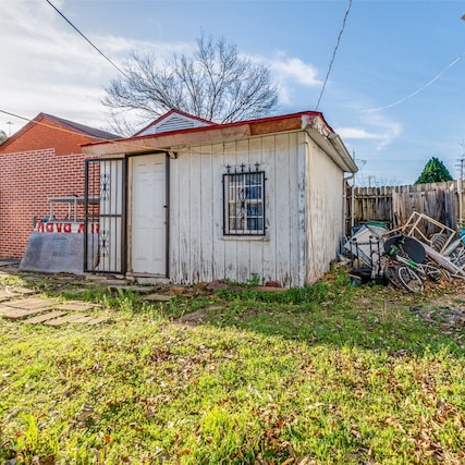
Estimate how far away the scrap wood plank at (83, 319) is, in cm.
402.3
